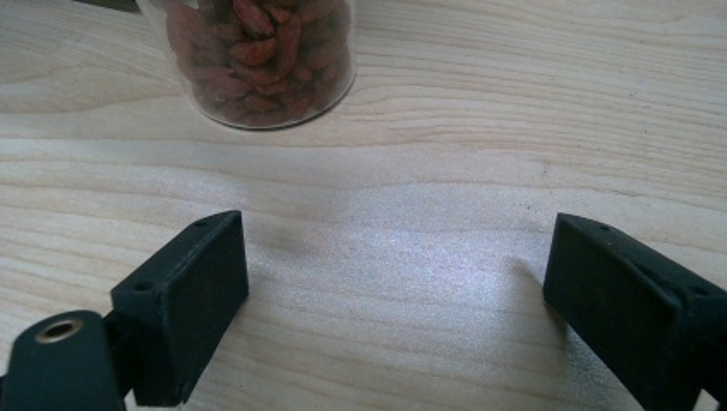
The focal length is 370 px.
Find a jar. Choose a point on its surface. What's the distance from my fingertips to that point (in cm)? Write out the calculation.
Where the fingertips would meet: at (392, 234), depth ≈ 11.2 cm
Jar: at (258, 52), depth ≈ 10.2 cm
Ahead = object depth - fingertip depth = 10.2 - 11.2 = -1.0 cm
Right of the fingertips ≈ -3.8 cm
Down from the fingertips ≈ -5.1 cm
Distance = √(ahead² + right² + down²) = √((-1.0)² + (-3.8)² + (-5.1)²) = 6.4 cm
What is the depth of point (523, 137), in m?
0.126
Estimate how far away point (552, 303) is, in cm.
9.5
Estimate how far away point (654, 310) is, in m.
0.060
